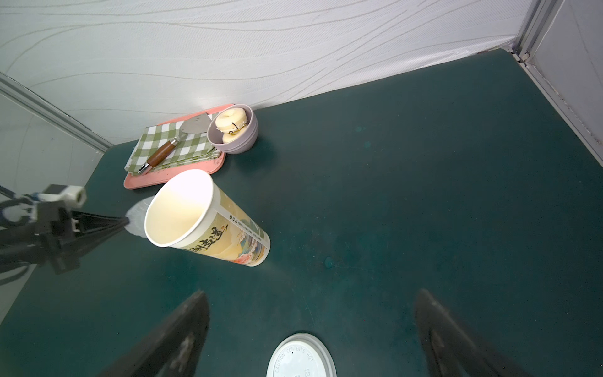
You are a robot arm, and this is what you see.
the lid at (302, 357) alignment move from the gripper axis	0 cm left and 22 cm down
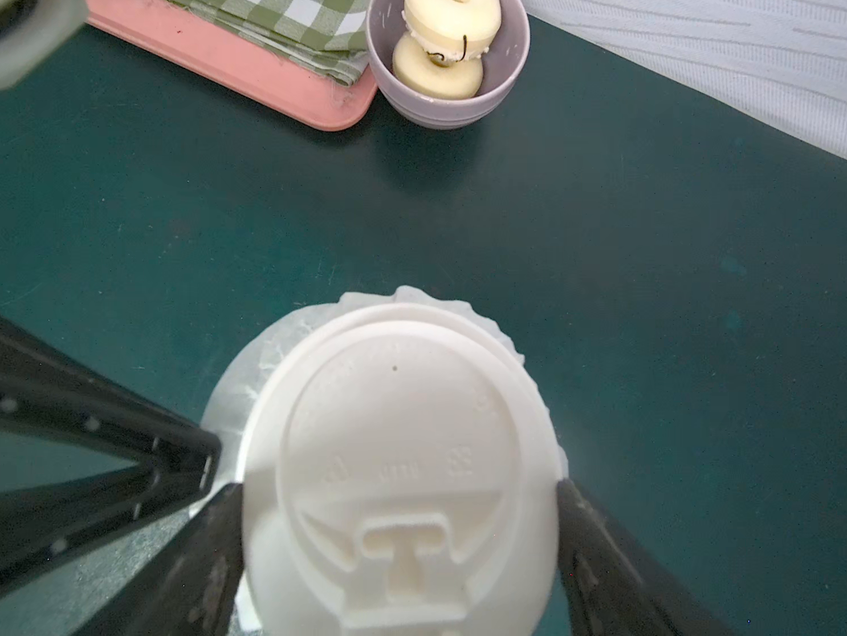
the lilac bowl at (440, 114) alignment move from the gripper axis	4 cm right and 7 cm up
